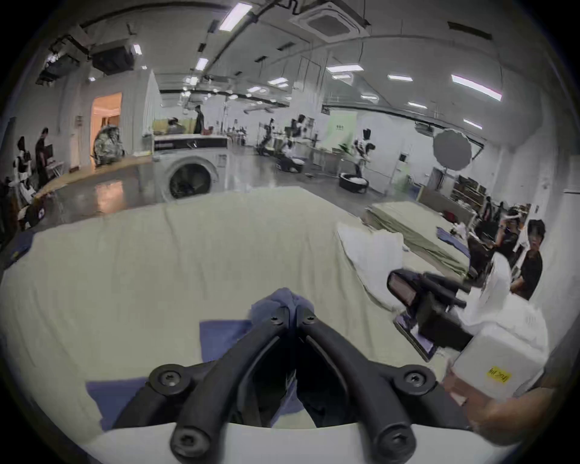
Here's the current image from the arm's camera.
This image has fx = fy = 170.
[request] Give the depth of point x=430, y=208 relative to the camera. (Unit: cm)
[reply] 242.1
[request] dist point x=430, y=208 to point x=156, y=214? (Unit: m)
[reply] 3.612
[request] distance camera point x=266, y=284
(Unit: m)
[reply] 0.410
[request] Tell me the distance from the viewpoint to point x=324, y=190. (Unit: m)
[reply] 3.472
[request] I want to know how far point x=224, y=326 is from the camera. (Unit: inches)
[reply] 11.4
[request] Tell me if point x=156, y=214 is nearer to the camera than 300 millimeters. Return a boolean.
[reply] False
